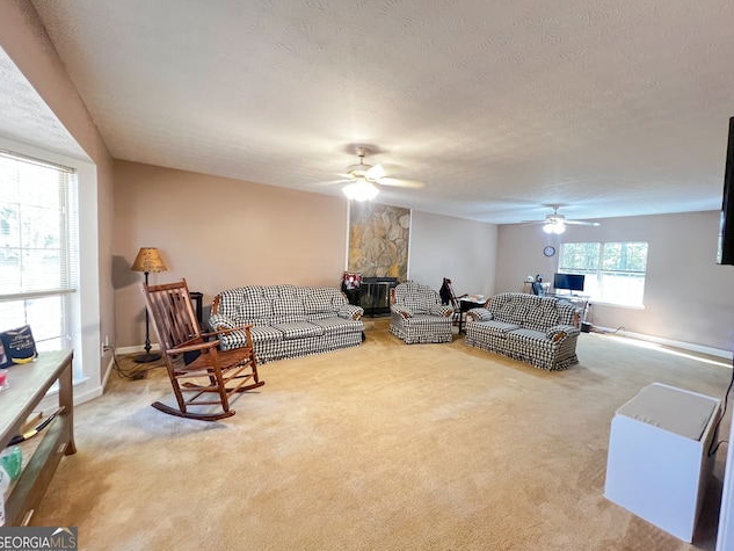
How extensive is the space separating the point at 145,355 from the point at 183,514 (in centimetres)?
283

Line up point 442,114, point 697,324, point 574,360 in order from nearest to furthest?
1. point 442,114
2. point 574,360
3. point 697,324

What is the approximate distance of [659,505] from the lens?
164 centimetres

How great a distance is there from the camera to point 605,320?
20.9ft

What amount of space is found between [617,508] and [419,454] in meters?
1.13

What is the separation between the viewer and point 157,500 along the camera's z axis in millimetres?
1643

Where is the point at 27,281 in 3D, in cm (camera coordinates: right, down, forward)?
(-254, 4, 226)

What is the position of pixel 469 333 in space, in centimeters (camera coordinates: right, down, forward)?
(164, 94, 491)

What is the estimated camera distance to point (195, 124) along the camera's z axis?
2.49 m

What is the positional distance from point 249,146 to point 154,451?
2635 millimetres

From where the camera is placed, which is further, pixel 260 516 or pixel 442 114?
pixel 442 114

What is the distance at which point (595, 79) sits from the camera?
166 cm

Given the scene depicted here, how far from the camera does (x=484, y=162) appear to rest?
3.20 metres

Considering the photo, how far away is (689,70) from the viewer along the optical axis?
1551 millimetres

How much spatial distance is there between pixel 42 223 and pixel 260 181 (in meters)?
2.57

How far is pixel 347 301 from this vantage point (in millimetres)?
5134

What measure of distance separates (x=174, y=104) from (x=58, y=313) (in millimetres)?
1977

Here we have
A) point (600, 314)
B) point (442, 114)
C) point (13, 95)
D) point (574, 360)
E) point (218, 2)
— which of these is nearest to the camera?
point (218, 2)

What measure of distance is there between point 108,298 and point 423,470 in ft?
12.0

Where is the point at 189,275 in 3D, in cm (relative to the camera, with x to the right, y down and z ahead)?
(-247, 0, 422)

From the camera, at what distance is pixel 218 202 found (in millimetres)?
4358

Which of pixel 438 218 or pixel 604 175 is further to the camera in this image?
pixel 438 218
